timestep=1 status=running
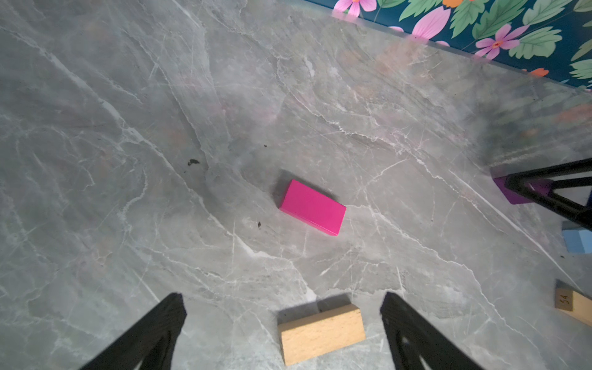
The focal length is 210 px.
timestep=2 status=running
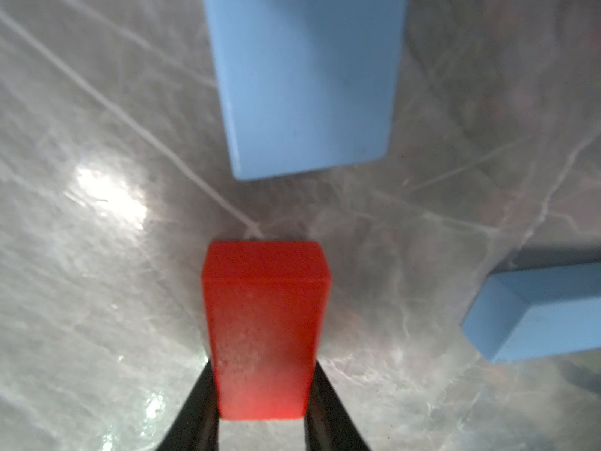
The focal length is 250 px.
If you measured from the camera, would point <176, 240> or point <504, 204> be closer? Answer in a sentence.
Point <176, 240> is nearer.

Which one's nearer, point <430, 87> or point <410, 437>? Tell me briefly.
Closer: point <430, 87>

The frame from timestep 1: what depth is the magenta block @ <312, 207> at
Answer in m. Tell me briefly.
Around 0.19 meters.

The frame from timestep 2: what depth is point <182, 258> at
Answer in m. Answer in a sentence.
Point <182, 258> sits about 0.07 meters away.

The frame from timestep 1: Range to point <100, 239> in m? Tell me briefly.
0.17 meters, roughly.

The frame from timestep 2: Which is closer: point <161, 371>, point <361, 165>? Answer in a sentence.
Point <361, 165> is closest.

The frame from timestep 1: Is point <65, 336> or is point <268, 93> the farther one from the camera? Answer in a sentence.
It would be point <268, 93>.

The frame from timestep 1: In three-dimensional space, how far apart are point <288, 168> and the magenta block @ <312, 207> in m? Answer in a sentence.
I'd say 0.05 meters.

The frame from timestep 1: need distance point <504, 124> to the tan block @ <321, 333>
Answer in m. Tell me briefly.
~0.38 meters

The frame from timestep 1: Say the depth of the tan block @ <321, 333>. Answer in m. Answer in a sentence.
It's about 0.18 meters away.

